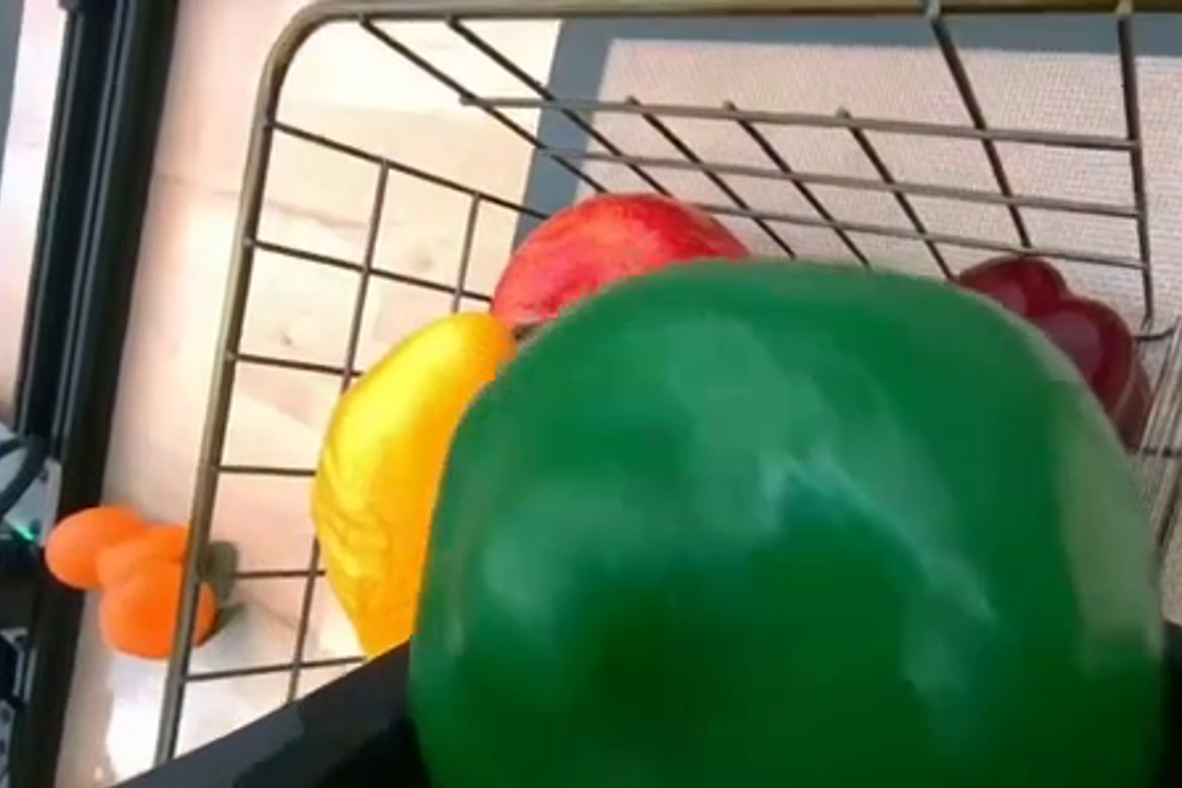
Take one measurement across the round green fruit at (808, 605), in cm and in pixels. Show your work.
True size: about 6.5 cm
Edges: (421, 605), (1159, 605)
Apparent size = 1159 - 421 = 738 px
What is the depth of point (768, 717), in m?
0.064
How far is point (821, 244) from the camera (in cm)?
26.1
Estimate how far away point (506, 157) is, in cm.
32.7
